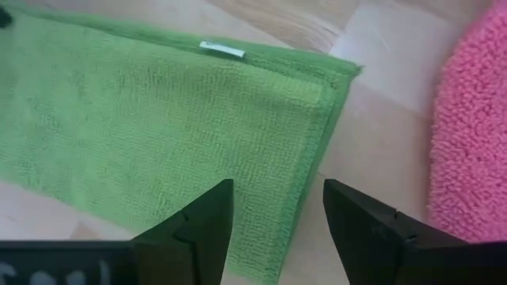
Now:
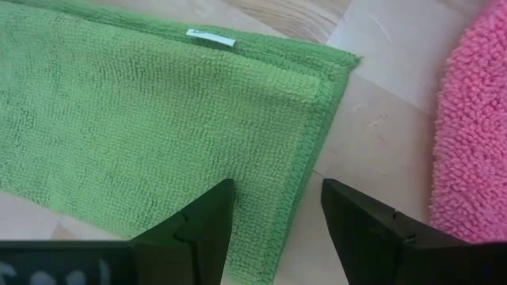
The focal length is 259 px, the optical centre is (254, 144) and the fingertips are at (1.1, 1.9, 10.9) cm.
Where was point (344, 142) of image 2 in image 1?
[346, 144]
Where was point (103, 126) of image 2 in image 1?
[122, 130]
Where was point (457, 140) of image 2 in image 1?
[452, 143]
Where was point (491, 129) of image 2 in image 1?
[484, 133]
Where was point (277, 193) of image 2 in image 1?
[282, 193]
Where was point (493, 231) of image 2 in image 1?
[487, 229]
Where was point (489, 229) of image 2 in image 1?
[484, 227]
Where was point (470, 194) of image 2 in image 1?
[464, 194]
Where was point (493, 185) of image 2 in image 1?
[487, 186]
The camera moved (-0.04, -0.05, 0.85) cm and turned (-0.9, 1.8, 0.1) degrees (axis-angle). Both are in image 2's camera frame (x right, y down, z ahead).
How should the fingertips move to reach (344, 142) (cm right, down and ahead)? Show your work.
Match in image 1: (346, 144)
Lens distortion: small
Corrected for the turn = (346, 144) rotated by (0.9, -1.8, -0.1) degrees = (337, 140)
Shift in x = 337 - 344 = -7 px, too small to triangulate
Depth ≈ 10.8 cm
Right of the camera = (x - centre x) * depth / focal length = (344 - 254) * 10.8 / 259 = 3.8 cm
Down from the camera = (y - centre y) * depth / focal length = (142 - 144) * 10.8 / 259 = -0.1 cm
From the fingertips = (right, down, depth) - fingertips = (3.8, -0.1, 10.8) - (1.1, 1.9, 10.9) = (2.7, -2.0, -0.1) cm
Between the fingers? no
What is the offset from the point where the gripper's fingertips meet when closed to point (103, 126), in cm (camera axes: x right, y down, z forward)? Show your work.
Match in image 1: (122, 130)
Lens distortion: small
Corrected for the turn = (122, 130) rotated by (0.9, -1.8, -0.1) degrees = (111, 126)
Shift in x = 111 - 103 = 8 px, too small to triangulate
Depth ≈ 12.5 cm
Right of the camera = (x - centre x) * depth / focal length = (103 - 254) * 12.5 / 259 = -7.3 cm
Down from the camera = (y - centre y) * depth / focal length = (126 - 144) * 12.5 / 259 = -0.9 cm
From the fingertips = (right, down, depth) - fingertips = (-7.3, -0.9, 12.5) - (1.1, 1.9, 10.9) = (-8.4, -2.8, 1.6) cm
Between the fingers? no
